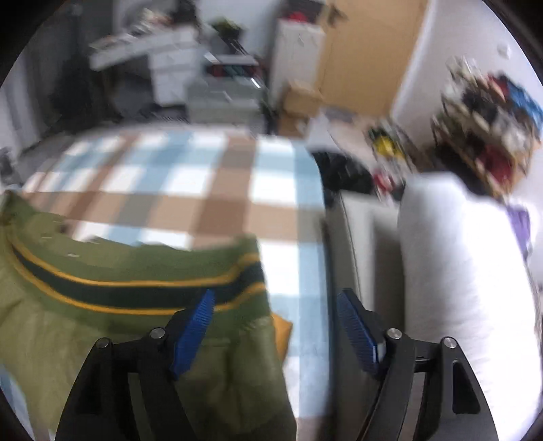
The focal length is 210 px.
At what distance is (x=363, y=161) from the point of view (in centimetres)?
109.9

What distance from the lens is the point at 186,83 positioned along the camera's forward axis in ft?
3.539

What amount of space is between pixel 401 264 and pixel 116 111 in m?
2.038

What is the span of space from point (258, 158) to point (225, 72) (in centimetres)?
98.2

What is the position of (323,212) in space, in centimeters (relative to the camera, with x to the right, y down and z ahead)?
(6.1, -2.8, 26.4)

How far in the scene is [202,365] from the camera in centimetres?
13.4

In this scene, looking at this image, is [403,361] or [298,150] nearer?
[403,361]

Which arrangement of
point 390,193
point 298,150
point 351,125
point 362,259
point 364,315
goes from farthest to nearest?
point 351,125, point 390,193, point 298,150, point 362,259, point 364,315

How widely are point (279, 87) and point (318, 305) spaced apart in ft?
4.308

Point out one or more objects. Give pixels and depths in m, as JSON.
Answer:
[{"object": "checked bed", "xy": [176, 183], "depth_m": 0.256}, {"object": "green jacket", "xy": [112, 326], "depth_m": 0.133}]

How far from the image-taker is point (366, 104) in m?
1.547

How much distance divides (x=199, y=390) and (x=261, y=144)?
1.139ft

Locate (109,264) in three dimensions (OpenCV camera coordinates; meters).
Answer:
(-0.177, 0.033, 0.171)

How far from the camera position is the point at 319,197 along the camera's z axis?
279mm

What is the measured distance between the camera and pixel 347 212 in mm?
201

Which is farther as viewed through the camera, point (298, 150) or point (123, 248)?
point (298, 150)

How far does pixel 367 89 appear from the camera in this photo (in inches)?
55.78

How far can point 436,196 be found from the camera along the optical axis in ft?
0.390
